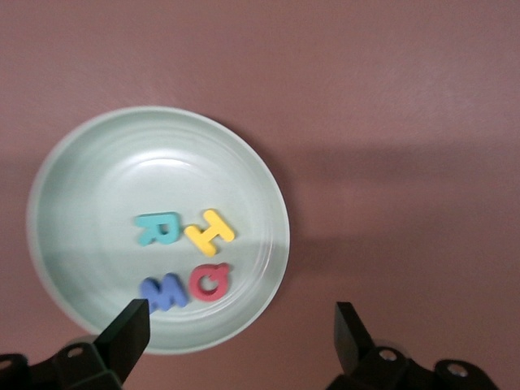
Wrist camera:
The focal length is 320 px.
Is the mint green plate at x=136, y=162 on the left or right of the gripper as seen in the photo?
left
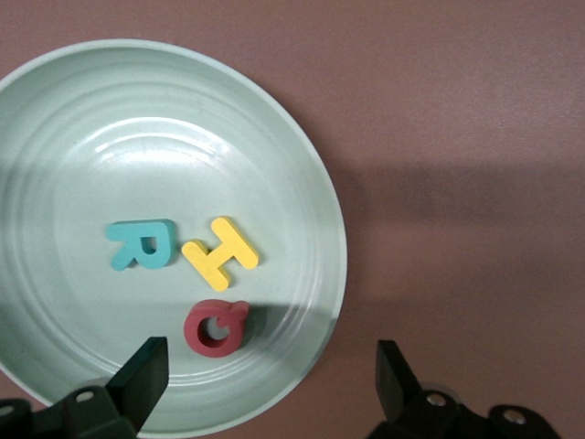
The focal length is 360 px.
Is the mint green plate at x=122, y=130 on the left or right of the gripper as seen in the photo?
left
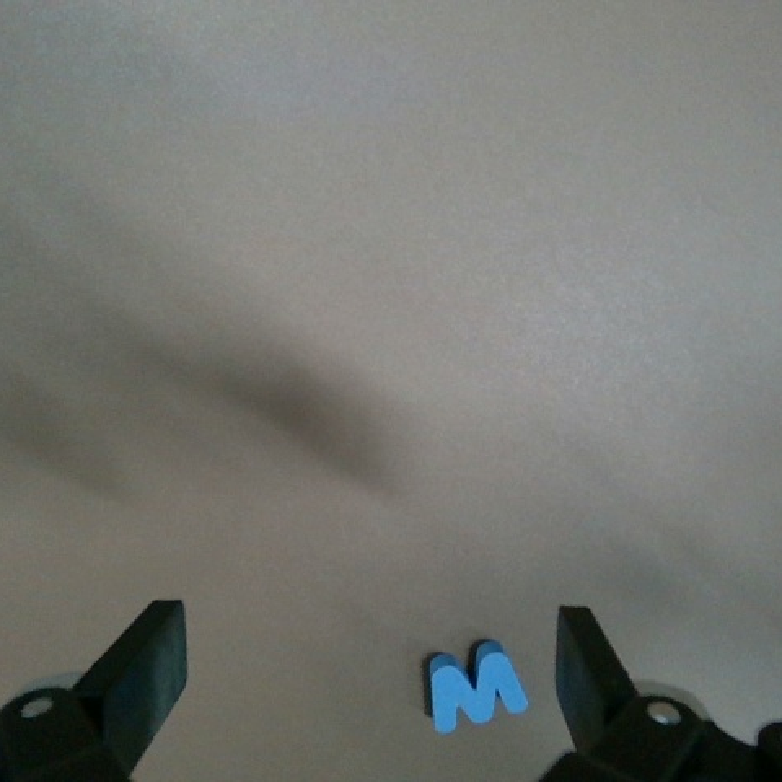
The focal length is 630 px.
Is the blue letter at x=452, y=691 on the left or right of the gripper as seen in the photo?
right
